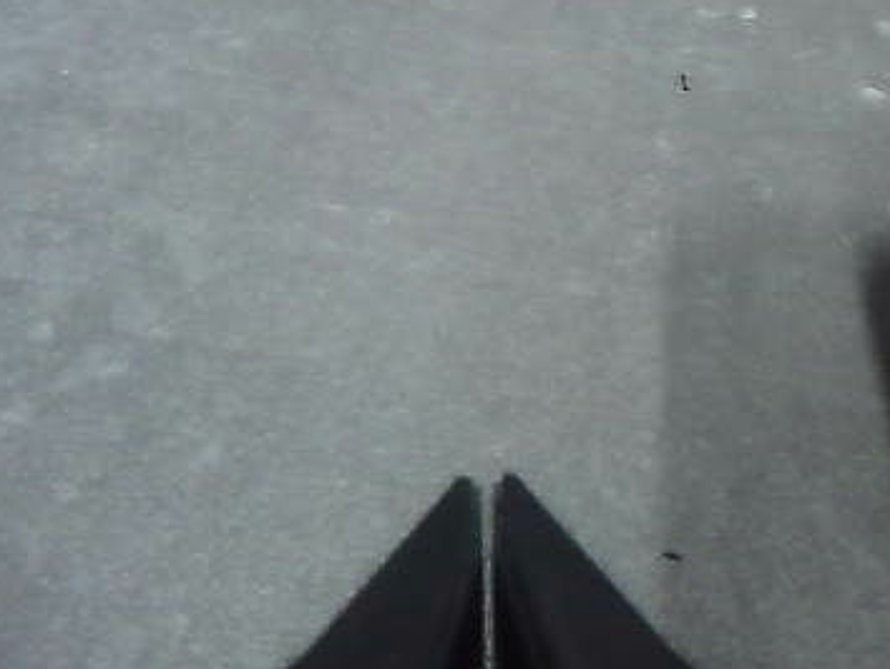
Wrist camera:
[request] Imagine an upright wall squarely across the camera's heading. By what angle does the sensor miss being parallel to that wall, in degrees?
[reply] 40
